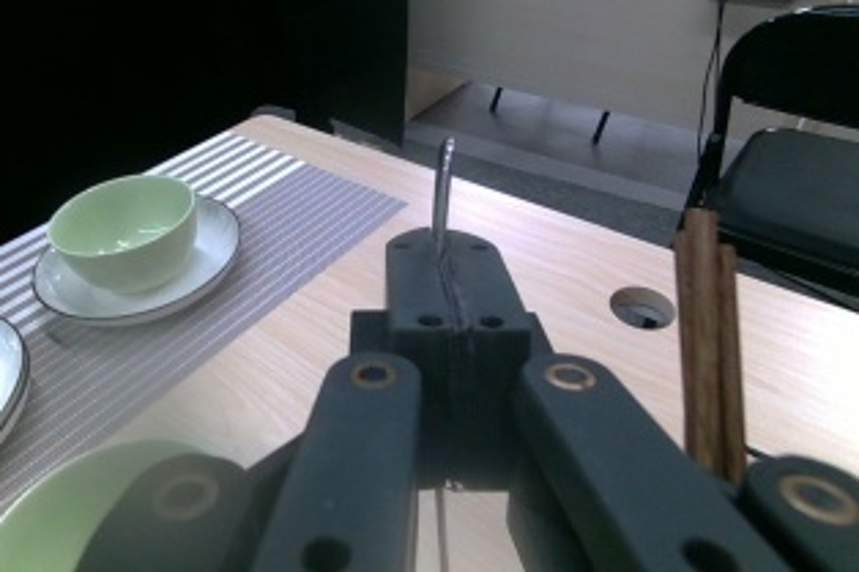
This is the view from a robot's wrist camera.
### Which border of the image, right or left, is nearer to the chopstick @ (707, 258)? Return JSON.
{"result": "right"}

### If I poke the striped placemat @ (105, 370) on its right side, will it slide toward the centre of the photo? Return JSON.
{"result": "no"}

